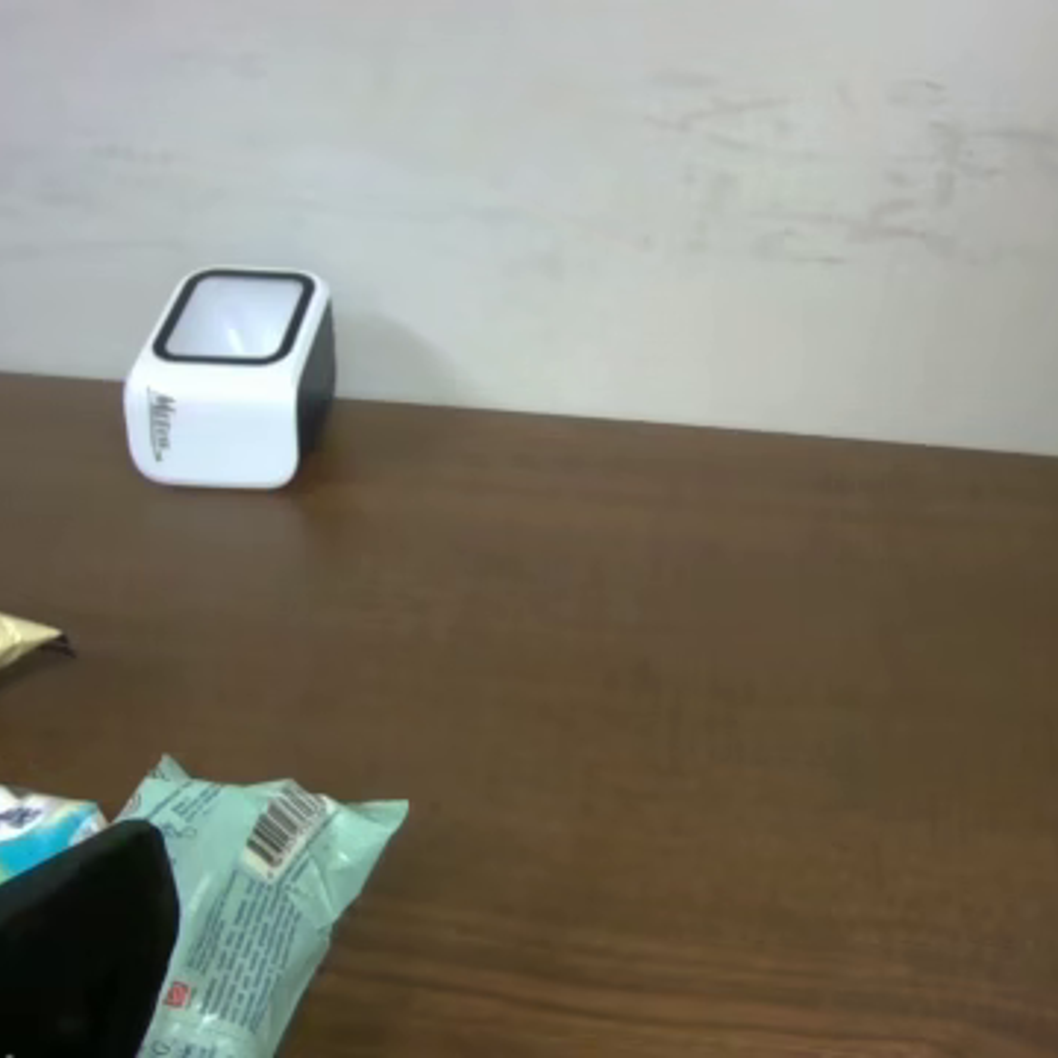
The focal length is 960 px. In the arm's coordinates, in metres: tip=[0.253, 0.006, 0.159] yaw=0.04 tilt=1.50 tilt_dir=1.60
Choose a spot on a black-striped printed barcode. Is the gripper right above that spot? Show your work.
Black-striped printed barcode: pixel (295, 812)
Spot straight below the gripper: below the picture
Gap right in the picture ≈ -0.091 m
Gap up in the picture ≈ 0.132 m
Picture right, in the arm's axes = (cos(yaw), sin(yaw)) = (cos(0.04), sin(0.04)) = (0.999, 0.040)
Picture up, in the arm's axes = (-sin(yaw), cos(yaw)) = (-0.040, 0.999)
Move = gap right · picture right + gap up · picture up = -0.091 · (0.999, 0.040) + 0.132 · (-0.040, 0.999) = (-0.096, 0.128) m
New position = tip + move = (0.253, 0.006) + (-0.096, 0.128) = (0.157, 0.134) m
Distance to move = √((-0.096)² + 0.128²) = 0.160 m
Lined up (within 0.02 m)? 0.160 ≥ 0.02, so no
